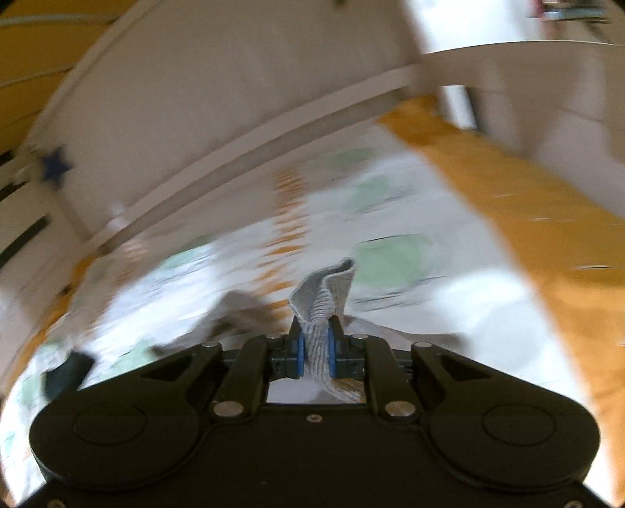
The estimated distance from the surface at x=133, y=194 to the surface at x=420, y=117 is 49 in.
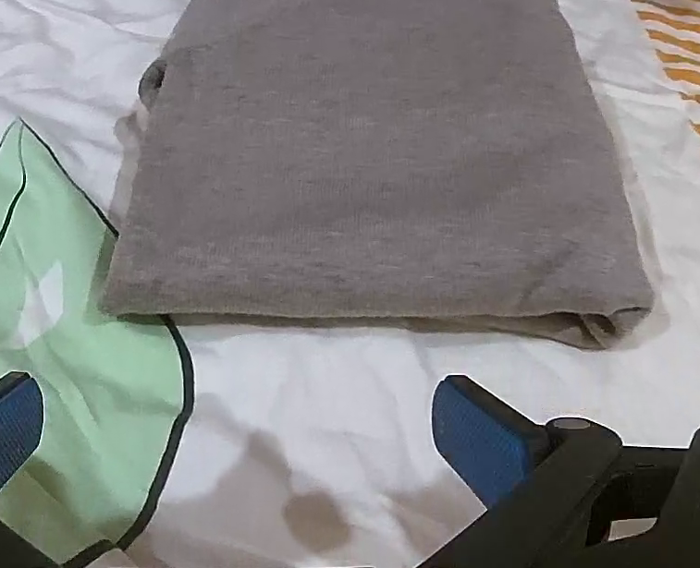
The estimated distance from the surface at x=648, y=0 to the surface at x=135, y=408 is 20 in.
